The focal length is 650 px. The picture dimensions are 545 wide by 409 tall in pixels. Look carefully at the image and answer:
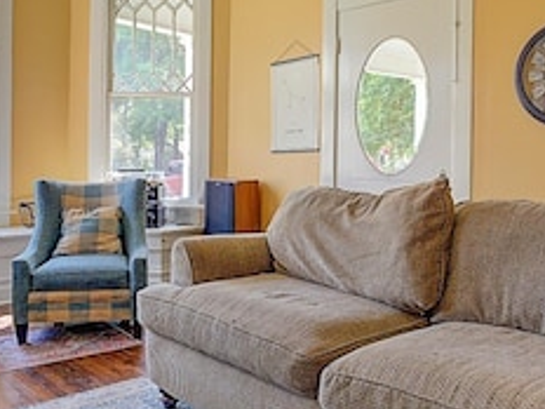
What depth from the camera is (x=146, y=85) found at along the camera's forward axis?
5.16 metres

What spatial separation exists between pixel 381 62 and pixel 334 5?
1.85 feet

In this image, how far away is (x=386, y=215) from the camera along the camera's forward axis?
2.62 metres

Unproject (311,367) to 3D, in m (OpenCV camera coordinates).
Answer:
(0.12, 0.51, 2.09)

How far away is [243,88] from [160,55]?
0.74m

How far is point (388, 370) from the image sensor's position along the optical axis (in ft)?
6.13

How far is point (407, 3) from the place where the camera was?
12.8 feet

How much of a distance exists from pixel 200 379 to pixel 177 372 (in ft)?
0.57

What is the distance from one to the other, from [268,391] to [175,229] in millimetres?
2763

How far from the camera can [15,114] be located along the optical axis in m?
4.93

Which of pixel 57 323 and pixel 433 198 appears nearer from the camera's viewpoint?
pixel 433 198

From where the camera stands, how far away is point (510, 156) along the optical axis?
343 centimetres

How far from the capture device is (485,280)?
2.33 metres

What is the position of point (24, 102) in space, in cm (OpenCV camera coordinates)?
(-191, -80, 497)

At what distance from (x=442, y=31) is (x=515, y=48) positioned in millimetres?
476

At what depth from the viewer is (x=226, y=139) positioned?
5188 mm

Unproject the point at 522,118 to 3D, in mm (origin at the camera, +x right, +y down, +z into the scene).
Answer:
(1295, -452, 3365)

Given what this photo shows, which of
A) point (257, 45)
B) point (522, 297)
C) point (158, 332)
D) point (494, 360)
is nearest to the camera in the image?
point (494, 360)

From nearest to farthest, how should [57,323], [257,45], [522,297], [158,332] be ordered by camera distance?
1. [522,297]
2. [158,332]
3. [57,323]
4. [257,45]

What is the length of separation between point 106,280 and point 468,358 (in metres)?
2.55

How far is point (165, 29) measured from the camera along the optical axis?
203 inches

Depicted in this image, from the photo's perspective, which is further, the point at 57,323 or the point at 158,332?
the point at 57,323
